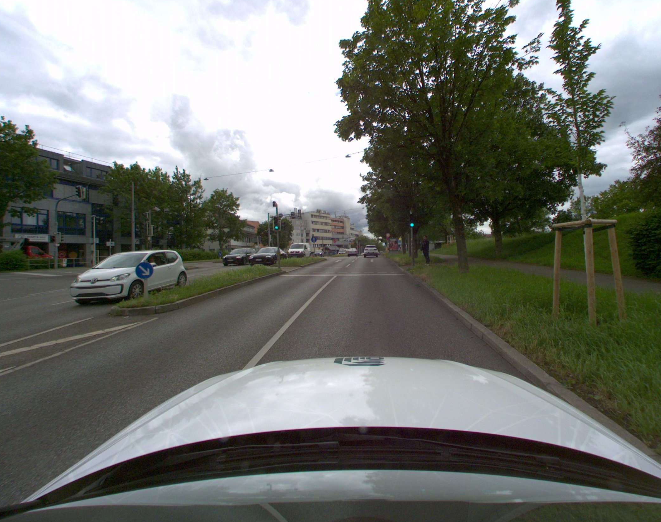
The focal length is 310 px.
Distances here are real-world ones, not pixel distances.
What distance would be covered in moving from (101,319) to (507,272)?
1074 cm

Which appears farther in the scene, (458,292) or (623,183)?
(623,183)

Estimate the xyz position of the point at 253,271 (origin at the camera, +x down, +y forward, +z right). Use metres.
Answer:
(0.44, 14.67, -3.52)

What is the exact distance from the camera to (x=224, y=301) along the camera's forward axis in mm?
8636

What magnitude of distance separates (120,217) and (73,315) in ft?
130

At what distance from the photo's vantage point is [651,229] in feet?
25.8

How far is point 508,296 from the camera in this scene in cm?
545

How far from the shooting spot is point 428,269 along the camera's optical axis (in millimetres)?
13568

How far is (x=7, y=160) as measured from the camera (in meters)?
32.1

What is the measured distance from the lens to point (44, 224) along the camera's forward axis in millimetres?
37150

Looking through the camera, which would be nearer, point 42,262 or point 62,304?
point 62,304

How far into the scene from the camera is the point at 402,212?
73.6ft

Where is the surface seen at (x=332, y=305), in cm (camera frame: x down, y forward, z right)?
(107, 770, 9)

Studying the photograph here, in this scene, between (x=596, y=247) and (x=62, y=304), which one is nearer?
(x=62, y=304)

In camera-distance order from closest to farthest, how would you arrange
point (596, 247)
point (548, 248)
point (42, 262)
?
1. point (596, 247)
2. point (548, 248)
3. point (42, 262)

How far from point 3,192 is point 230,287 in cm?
3748

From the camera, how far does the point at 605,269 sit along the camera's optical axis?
9.86m

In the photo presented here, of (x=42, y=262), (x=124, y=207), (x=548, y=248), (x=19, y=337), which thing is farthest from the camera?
(x=124, y=207)

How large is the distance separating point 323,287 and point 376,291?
2.10 meters

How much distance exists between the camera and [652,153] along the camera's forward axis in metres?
8.89

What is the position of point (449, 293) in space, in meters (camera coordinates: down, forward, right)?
(0.79, 7.52, 3.01)

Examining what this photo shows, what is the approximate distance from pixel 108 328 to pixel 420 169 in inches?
445

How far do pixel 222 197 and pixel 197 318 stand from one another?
55.1 meters
